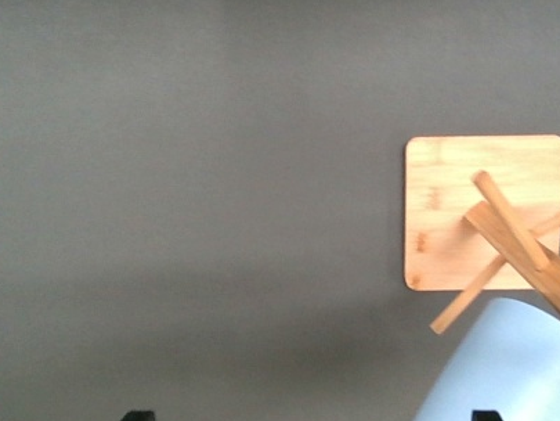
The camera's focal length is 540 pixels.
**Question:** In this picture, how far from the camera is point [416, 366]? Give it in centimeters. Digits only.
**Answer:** 58.1

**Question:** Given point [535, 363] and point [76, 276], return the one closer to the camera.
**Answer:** point [535, 363]

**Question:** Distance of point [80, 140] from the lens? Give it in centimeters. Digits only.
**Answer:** 58.4

